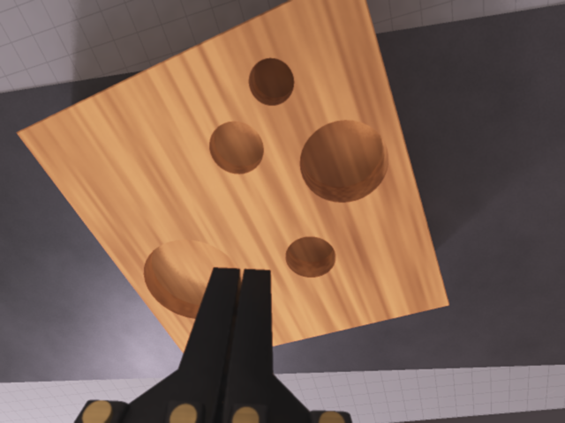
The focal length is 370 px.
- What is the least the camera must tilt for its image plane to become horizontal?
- 29°.
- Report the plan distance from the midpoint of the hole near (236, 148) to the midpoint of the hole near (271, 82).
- 28 mm.
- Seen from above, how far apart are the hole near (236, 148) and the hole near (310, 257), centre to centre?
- 57 mm.
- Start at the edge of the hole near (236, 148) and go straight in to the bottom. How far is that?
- 9 mm.
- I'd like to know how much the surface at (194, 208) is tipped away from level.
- 0°.
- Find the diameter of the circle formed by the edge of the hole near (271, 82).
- 16 mm.
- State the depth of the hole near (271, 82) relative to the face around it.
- 14 mm.
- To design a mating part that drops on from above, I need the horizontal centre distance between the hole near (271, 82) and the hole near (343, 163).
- 40 mm.
